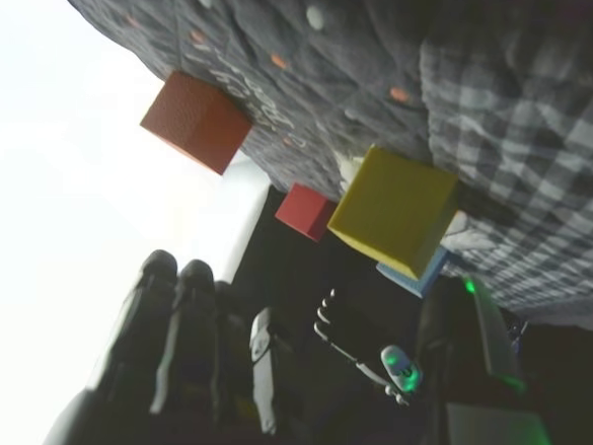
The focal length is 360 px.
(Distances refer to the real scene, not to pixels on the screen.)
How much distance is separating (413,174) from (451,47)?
115 mm

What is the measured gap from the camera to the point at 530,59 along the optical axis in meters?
0.106

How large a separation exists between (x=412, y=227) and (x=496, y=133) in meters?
0.089

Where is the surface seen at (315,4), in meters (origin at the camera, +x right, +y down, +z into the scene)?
(0.007, -0.083, 0.139)

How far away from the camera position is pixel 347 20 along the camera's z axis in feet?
0.446

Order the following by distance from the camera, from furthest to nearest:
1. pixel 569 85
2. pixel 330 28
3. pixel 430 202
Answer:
1. pixel 430 202
2. pixel 330 28
3. pixel 569 85

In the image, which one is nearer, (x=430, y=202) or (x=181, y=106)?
(x=430, y=202)

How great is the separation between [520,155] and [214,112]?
0.255 m

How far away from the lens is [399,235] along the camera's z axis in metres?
0.225

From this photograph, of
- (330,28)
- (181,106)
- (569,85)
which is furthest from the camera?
(181,106)

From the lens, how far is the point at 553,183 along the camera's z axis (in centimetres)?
15.4

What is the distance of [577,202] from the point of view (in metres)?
0.157

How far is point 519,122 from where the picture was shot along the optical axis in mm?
129

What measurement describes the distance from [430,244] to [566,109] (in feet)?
0.430

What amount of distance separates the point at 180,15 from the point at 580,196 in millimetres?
231

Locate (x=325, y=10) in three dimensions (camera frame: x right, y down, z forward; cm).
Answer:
(1.1, -8.1, 13.9)

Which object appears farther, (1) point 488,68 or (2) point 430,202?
(2) point 430,202

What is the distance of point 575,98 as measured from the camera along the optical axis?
0.108 metres

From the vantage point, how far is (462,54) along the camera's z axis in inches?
4.60

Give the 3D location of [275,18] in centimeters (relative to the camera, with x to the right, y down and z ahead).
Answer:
(-0.9, -9.1, 16.1)

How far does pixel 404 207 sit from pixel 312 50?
4.33 inches

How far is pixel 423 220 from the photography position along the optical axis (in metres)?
0.220

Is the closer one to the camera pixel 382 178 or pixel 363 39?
pixel 363 39
